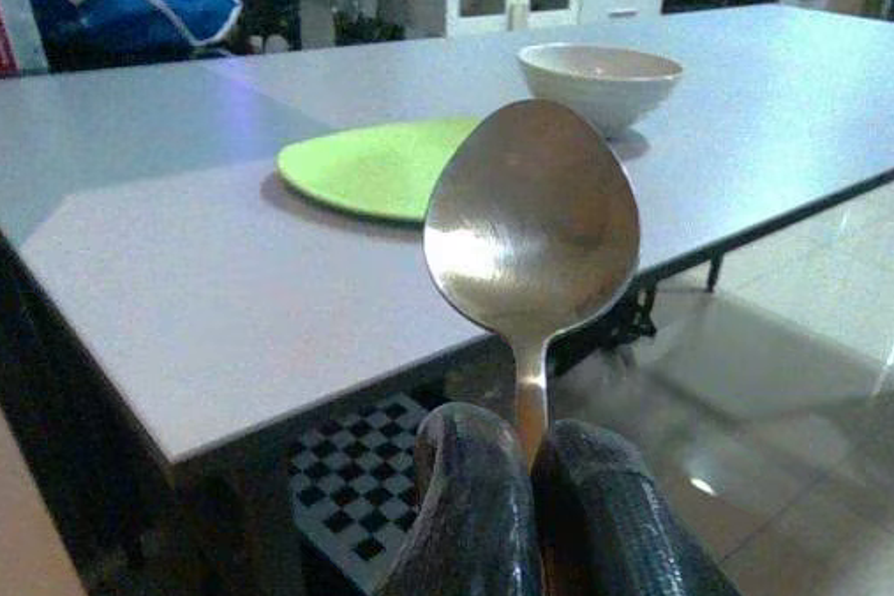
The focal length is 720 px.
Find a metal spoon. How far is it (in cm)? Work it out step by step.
Position in the image: (531, 224)
Edges: (462, 315), (638, 222)
Span in the image = √((638 − 462)² + (315 − 222)²) = 199 px
Actual span ≈ 3.9 cm
Distance from the camera = focal length × actual span / span in the image = 720 × 3.9 / 199 = 14.1 cm
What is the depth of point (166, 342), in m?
0.36
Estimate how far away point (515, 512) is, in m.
0.07
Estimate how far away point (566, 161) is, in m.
0.14
